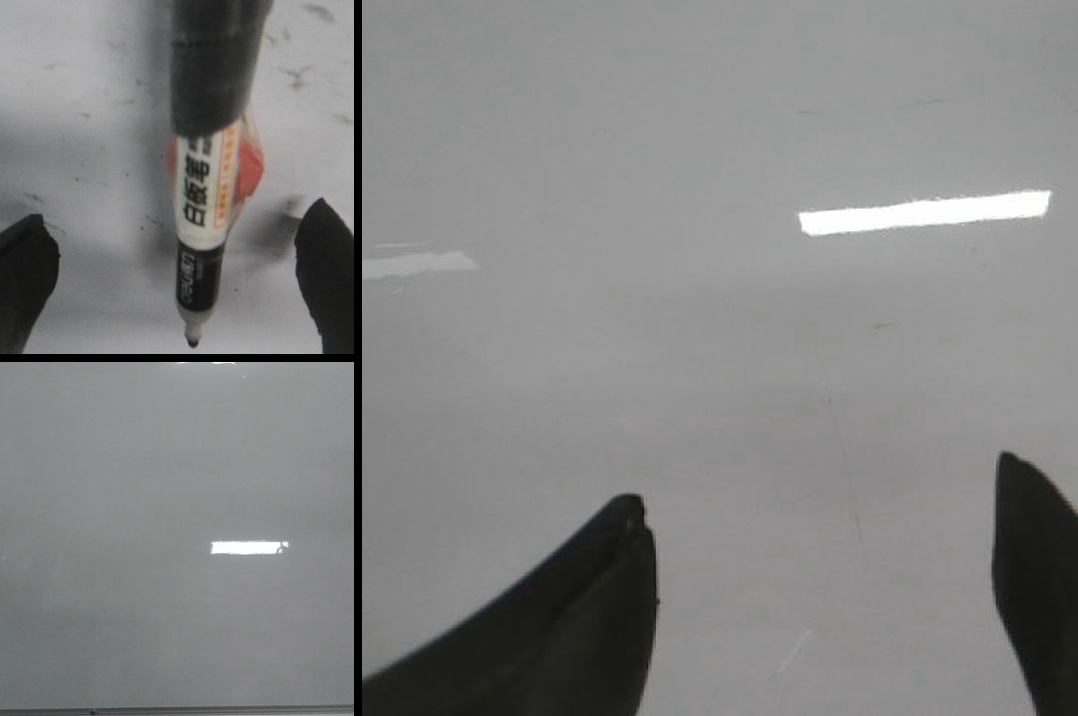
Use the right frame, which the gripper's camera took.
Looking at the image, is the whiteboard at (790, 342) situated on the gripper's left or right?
left
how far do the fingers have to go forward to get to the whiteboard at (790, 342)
23.1 cm
